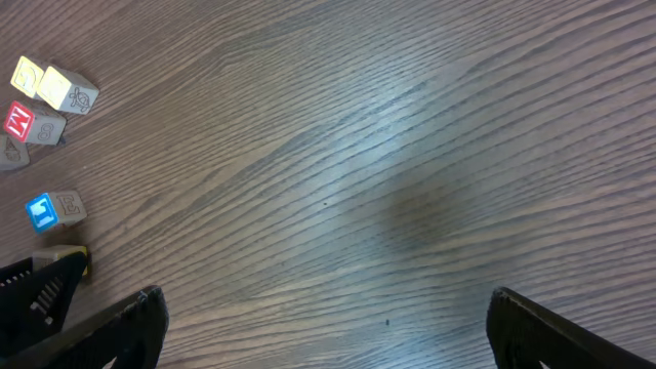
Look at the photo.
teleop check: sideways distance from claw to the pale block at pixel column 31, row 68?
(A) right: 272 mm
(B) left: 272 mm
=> B
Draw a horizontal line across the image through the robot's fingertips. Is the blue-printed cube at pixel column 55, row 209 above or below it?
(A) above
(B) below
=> A
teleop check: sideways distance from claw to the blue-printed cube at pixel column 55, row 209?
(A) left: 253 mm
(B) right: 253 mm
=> A
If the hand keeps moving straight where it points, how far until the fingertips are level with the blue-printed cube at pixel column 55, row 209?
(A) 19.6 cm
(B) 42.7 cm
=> A
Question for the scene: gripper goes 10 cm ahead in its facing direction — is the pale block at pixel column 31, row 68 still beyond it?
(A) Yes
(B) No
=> A
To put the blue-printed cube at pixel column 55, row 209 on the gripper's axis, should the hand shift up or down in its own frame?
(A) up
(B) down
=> B
